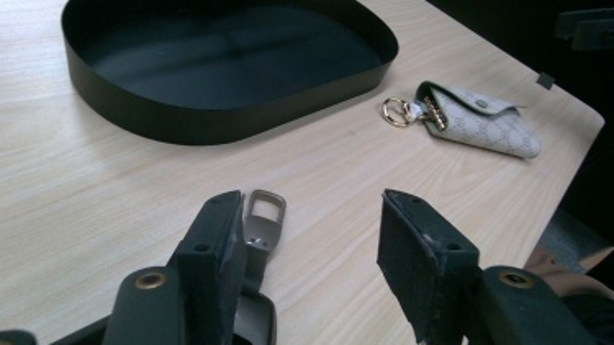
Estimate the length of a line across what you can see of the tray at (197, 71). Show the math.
Real span ≈ 23.8 cm
Opposite edges: (69, 72), (383, 72)
Apparent span = 383 - 69 = 314 px
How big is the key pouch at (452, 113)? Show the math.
Real span ≈ 13.3 cm
Opposite edges: (390, 98), (531, 133)
Apparent span = sqrt((531 - 390)^2 + (133 - 98)^2) = 145 px
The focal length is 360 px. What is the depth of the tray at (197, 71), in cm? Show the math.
Distance = focal length * real span / apparent span = 360 * 23.8 / 314 = 27.3 cm
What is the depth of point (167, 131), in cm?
20.7
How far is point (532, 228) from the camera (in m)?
0.267
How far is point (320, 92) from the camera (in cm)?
26.0
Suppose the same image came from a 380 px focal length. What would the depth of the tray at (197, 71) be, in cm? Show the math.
Distance = focal length * real span / apparent span = 380 * 23.8 / 314 = 28.8 cm
